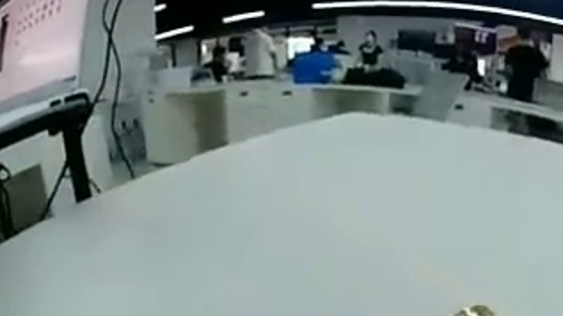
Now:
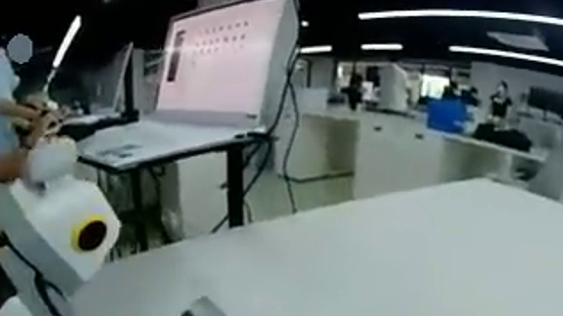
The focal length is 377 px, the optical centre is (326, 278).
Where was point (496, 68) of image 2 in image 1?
[362, 19]
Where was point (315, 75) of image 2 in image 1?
[179, 57]
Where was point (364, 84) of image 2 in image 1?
[229, 55]
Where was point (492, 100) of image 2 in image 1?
[362, 50]
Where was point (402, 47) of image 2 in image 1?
[264, 13]
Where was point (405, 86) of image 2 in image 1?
[270, 50]
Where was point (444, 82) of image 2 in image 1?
[310, 41]
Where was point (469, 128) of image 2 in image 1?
[338, 75]
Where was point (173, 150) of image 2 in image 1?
out of view
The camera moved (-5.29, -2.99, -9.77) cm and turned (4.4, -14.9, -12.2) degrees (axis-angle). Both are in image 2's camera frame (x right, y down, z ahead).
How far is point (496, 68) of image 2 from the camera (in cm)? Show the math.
Same point in image 1: (362, 19)
Lens distortion: too large to triangulate
Depth ≈ 398.3 cm
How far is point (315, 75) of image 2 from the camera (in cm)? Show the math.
Same point in image 1: (179, 57)
Lens distortion: too large to triangulate
Depth ≈ 472.8 cm
